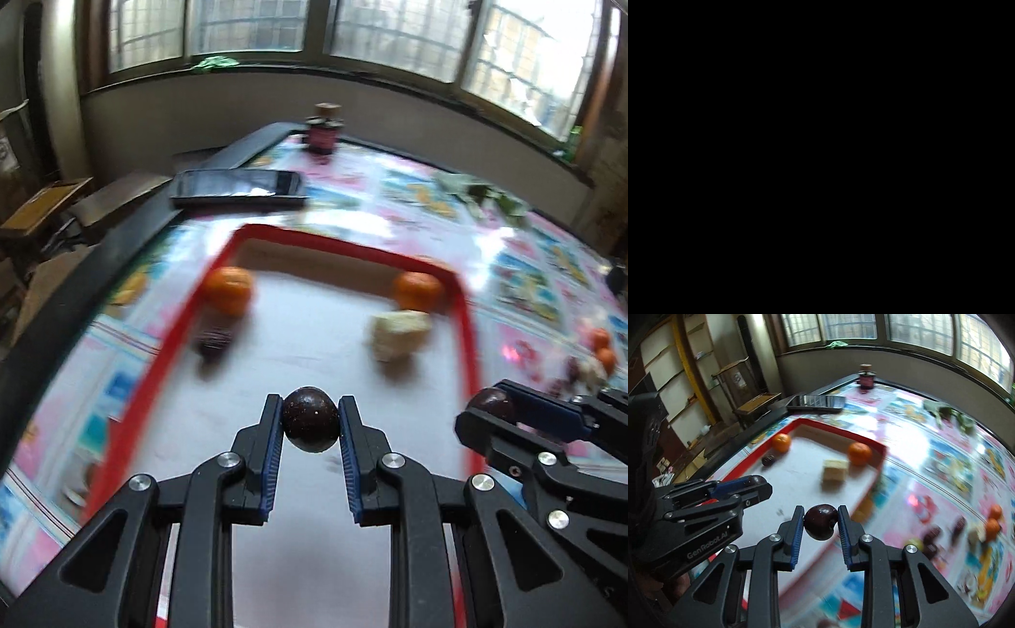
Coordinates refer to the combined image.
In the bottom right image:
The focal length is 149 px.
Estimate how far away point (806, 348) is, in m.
1.26
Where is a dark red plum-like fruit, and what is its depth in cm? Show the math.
Position in the image: (821, 525)
Endpoints: (814, 539), (825, 503)
Span in pixels = √((825 − 814)² + (539 − 503)²) = 38 px
Real span ≈ 3.0 cm
Depth = focal length × real span / span in pixels = 149 × 3.0 / 38 = 11.8 cm
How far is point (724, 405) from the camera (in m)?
1.41
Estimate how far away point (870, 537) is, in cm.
7.4
